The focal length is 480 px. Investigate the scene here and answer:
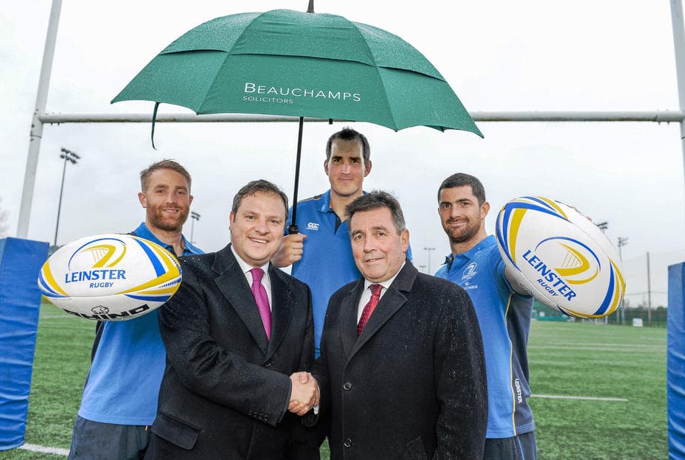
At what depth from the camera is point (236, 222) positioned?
229 centimetres

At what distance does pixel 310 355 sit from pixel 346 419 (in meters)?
0.37

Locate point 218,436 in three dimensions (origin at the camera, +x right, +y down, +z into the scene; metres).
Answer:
(-0.51, 0.85, 1.99)

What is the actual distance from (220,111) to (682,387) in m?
4.52

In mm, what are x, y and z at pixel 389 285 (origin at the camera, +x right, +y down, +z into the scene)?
(213, 252, 2182)

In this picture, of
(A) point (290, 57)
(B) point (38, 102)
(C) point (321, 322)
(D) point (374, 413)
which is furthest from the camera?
(B) point (38, 102)

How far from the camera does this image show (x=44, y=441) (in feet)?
16.0

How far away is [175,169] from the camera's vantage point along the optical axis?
301 centimetres

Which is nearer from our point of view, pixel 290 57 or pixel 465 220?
pixel 290 57

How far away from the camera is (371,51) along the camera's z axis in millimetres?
2502

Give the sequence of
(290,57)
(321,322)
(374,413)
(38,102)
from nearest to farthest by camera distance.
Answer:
(374,413) < (290,57) < (321,322) < (38,102)

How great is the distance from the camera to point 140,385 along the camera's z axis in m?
2.58

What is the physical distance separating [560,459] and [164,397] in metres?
4.74

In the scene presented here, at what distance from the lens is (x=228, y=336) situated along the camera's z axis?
209 centimetres

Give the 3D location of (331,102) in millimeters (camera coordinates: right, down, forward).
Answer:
(-51, -590, 2221)

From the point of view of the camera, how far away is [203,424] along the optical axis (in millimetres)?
1978

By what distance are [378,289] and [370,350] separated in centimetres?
29

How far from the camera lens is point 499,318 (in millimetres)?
2717

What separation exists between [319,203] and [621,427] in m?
6.23

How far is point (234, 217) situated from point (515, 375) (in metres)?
1.80

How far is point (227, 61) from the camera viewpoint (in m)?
2.36

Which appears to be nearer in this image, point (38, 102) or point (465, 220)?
point (465, 220)

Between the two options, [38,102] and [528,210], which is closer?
[528,210]
